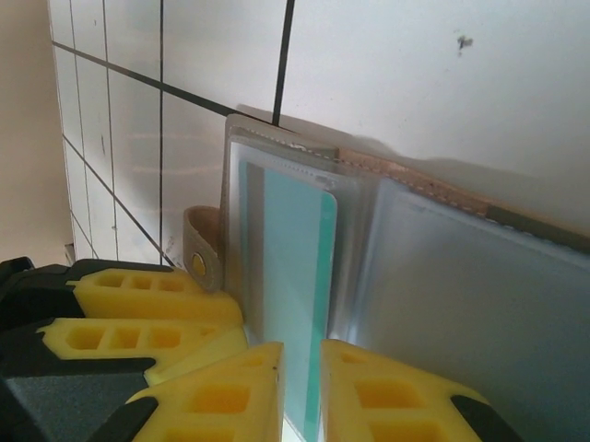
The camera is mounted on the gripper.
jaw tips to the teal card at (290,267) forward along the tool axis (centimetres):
2.8
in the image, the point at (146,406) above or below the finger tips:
below
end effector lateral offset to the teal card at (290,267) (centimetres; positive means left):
0.3
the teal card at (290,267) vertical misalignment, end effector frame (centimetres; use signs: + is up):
1.0
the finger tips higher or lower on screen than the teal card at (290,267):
lower
